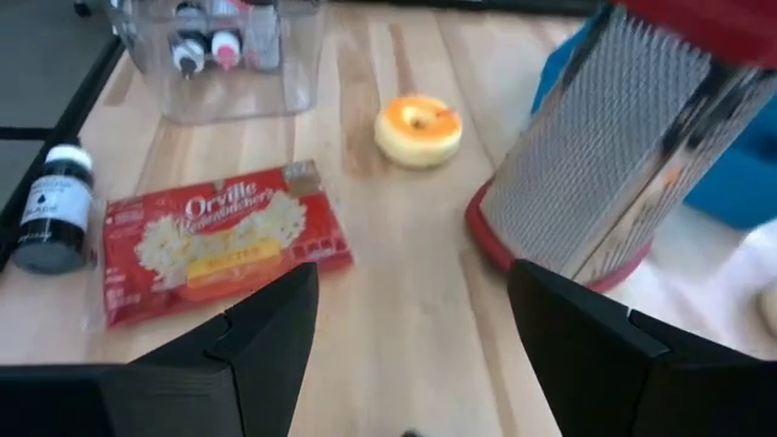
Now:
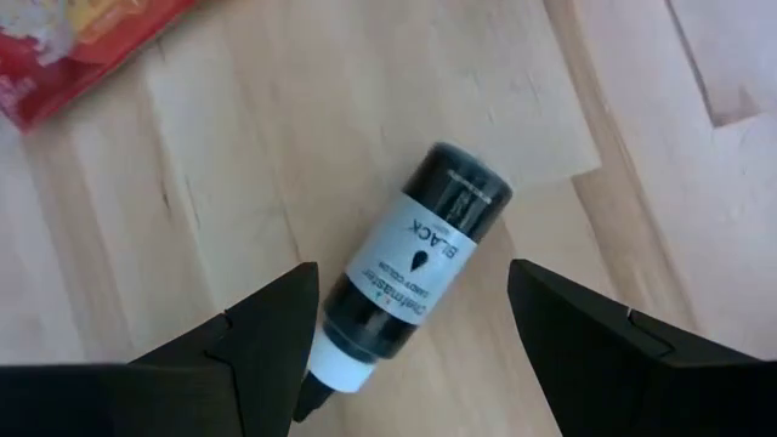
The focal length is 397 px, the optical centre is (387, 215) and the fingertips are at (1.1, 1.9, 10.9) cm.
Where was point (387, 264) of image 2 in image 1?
out of view
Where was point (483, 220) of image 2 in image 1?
out of view
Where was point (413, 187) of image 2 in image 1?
out of view
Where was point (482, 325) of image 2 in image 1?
out of view
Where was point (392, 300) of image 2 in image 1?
out of view
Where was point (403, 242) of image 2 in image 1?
out of view
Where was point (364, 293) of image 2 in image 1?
out of view
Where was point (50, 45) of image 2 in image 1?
[164, 279]
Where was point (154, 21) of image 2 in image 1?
[242, 289]
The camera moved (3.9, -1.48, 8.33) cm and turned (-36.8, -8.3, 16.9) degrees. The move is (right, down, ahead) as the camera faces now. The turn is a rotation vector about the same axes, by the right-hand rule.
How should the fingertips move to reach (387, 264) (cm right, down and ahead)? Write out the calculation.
In image 1: out of view, so can't triangulate
Depth by eye ≈ 14.1 cm
Right of the camera = (x − centre x) × depth / focal length = (387 − 387) × 14.1 / 397 = 0.0 cm
Down from the camera = (y − centre y) × depth / focal length = (264 − 215) × 14.1 / 397 = 1.7 cm
From the fingertips = (right, down, depth) − fingertips = (0.0, 1.7, 14.1) − (1.1, 1.9, 10.9) = (-1.1, -0.2, 3.2) cm
Between the fingers? no
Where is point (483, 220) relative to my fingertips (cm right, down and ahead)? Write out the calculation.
In image 1: out of view, so can't triangulate
Depth by eye ≈ 14.0 cm
Right of the camera = (x − centre x) × depth / focal length = (483 − 387) × 14.0 / 397 = 3.4 cm
Down from the camera = (y − centre y) × depth / focal length = (220 − 215) × 14.0 / 397 = 0.2 cm
From the fingertips = (right, down, depth) − fingertips = (3.4, 0.2, 14.0) − (1.1, 1.9, 10.9) = (2.3, -1.7, 3.1) cm
Between the fingers? no
